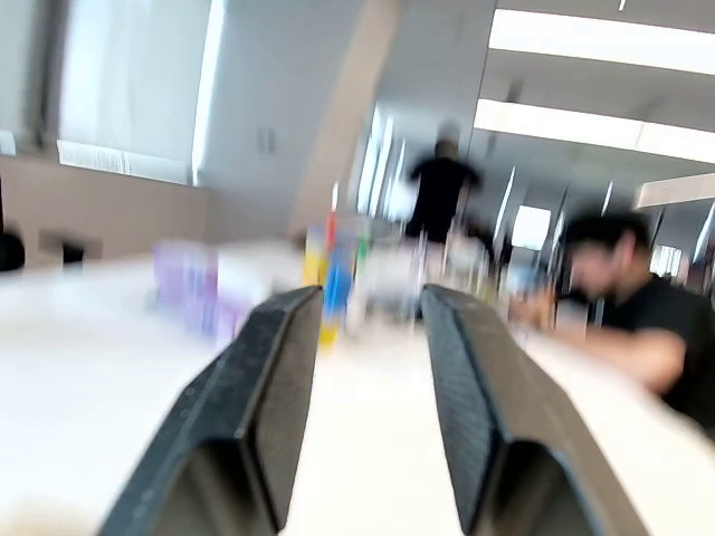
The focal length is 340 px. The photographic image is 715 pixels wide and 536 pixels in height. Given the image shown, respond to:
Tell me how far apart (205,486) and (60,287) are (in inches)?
27.79

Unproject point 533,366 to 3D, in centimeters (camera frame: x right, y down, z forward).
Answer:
(3.1, 1.5, 6.2)

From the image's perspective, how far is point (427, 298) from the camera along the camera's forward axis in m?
0.088

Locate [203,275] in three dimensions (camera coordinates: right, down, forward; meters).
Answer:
(-0.270, -0.016, 0.578)

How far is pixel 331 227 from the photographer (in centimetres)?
49.9

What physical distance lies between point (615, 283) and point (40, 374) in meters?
1.157

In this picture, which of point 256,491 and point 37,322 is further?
point 37,322

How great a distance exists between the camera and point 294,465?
0.232 ft

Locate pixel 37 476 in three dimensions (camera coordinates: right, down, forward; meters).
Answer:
(-0.249, 0.147, 0.254)

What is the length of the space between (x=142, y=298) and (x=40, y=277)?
0.184 m

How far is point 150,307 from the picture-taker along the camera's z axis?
0.562 m

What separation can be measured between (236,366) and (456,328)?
4.2cm

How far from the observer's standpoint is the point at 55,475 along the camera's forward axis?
0.259 meters

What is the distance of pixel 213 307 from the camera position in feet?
1.729

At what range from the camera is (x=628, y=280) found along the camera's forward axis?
0.888 meters

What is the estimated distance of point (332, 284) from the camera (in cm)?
48.4

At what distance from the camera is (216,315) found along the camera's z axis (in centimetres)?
52.6

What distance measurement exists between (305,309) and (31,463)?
13.34 inches

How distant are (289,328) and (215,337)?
486 mm
